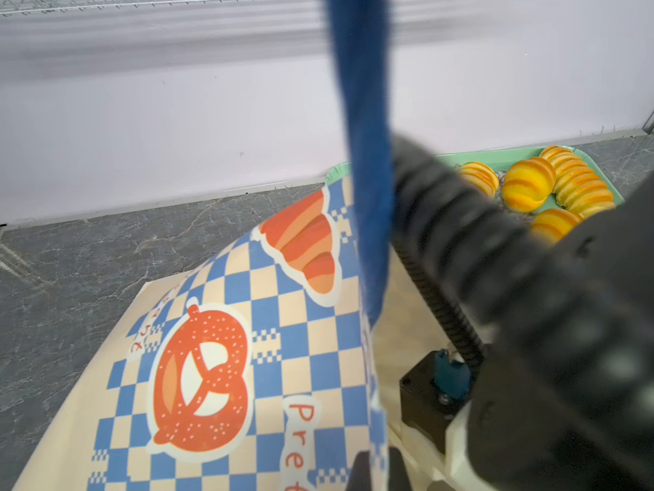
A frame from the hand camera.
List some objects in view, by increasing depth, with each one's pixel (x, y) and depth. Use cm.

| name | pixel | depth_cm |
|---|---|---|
| yellow bread roll | [584, 200] | 47.1 |
| yellow bread roll | [528, 183] | 47.3 |
| yellow bread roll | [574, 177] | 49.2 |
| yellow bread roll | [478, 174] | 49.2 |
| yellow bread roll | [565, 198] | 49.3 |
| green tray | [500, 160] | 57.5 |

